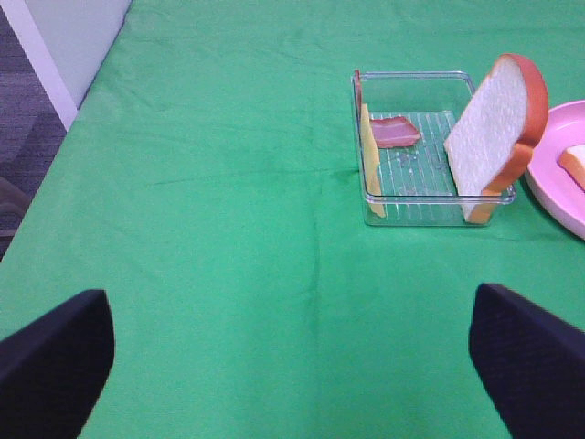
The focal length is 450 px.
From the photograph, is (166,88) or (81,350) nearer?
(81,350)

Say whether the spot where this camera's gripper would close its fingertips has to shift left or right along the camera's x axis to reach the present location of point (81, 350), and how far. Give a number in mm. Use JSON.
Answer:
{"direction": "left", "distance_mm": 48}

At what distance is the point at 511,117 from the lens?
0.377 meters

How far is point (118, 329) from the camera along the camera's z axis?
377mm

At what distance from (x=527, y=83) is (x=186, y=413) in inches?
14.37

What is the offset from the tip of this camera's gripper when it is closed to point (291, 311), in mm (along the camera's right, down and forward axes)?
(0, 64, 264)

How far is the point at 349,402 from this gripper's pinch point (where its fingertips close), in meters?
0.252

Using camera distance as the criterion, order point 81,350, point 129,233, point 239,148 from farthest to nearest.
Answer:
point 239,148, point 129,233, point 81,350

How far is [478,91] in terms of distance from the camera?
439mm

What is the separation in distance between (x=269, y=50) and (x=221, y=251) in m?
0.339

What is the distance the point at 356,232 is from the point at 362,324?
93 mm

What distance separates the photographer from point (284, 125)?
0.537 metres

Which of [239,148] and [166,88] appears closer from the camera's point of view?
[239,148]

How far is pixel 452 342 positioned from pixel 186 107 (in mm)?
398

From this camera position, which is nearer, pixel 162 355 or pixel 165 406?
pixel 165 406

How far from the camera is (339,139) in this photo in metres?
0.521

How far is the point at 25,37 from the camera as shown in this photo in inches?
19.46

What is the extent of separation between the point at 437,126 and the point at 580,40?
0.970 ft

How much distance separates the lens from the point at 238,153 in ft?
1.670

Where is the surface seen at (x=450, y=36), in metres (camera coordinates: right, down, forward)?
(0.230, -0.235, 0.655)

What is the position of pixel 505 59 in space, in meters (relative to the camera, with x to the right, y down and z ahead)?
(0.187, -0.121, 0.396)

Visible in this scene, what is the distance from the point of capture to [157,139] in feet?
1.723

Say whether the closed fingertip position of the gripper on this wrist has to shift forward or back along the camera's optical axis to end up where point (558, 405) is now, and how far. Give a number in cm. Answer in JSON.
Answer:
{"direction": "back", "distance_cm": 3.4}

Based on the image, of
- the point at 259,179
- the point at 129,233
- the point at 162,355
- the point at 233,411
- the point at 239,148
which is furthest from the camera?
the point at 239,148

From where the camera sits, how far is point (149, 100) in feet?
1.879

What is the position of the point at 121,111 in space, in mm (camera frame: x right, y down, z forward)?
(-209, -109, 559)
